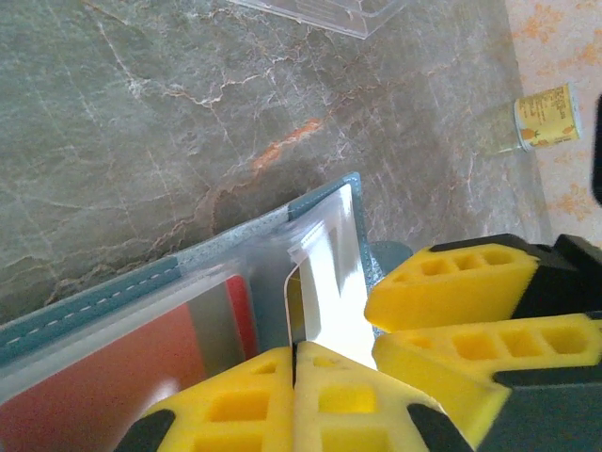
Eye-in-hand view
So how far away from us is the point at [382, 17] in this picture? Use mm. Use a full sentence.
The point at [382, 17] lies at roughly 242 millimetres from the camera.
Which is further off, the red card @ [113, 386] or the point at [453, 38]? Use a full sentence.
For the red card @ [113, 386] versus the point at [453, 38], the deeper object is the point at [453, 38].
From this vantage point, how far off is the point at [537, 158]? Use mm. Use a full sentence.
The depth of the point at [537, 158] is 600 millimetres.
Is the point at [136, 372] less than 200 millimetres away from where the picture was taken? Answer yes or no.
Yes.
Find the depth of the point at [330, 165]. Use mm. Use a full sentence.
The distance from the camera to the point at [330, 165] is 180 millimetres.
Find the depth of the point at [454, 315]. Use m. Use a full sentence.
Seen from the camera, the point at [454, 315] lies at a depth of 0.142 metres.
